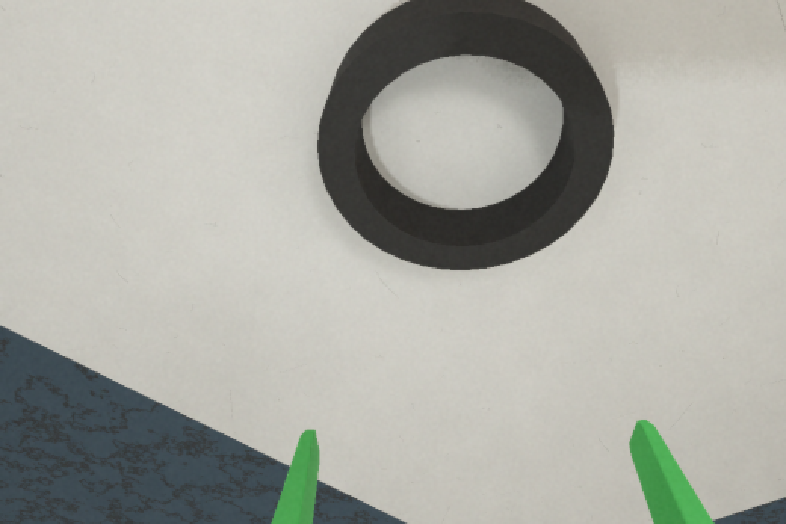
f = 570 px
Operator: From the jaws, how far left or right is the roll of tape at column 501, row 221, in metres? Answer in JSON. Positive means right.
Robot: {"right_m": 0.026}
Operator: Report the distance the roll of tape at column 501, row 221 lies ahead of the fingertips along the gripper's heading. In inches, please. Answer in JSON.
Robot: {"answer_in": 5.1}
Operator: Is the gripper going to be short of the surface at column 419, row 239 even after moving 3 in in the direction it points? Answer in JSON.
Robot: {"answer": true}
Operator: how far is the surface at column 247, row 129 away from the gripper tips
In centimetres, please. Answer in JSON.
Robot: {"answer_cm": 16.2}
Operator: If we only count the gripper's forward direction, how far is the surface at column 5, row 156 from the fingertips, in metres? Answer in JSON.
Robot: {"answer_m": 0.150}
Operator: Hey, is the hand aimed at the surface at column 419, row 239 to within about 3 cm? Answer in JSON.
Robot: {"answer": false}
